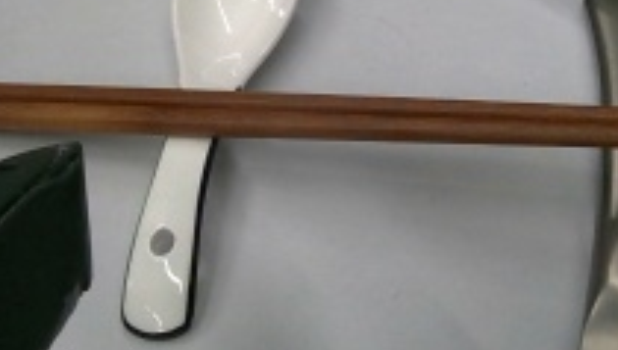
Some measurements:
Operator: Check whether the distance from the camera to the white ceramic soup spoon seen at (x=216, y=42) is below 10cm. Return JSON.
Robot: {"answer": false}
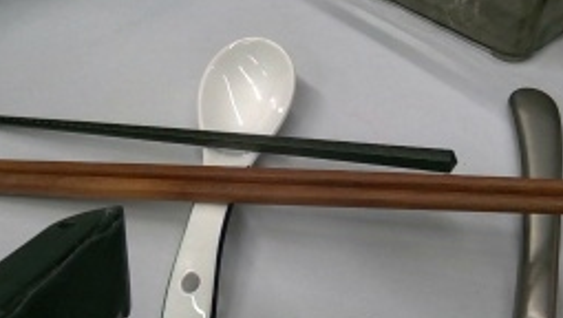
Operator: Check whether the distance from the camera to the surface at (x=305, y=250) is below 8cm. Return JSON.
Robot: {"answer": false}
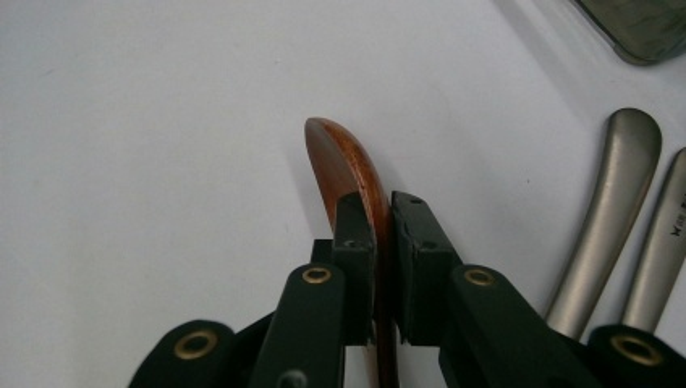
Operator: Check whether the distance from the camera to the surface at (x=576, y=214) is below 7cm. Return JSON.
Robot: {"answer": false}
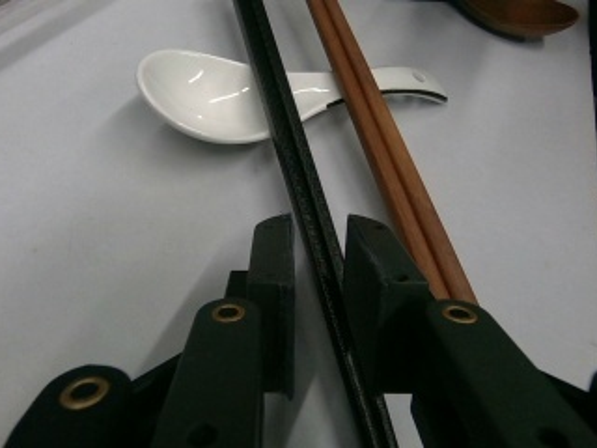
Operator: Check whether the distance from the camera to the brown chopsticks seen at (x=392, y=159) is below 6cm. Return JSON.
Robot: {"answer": false}
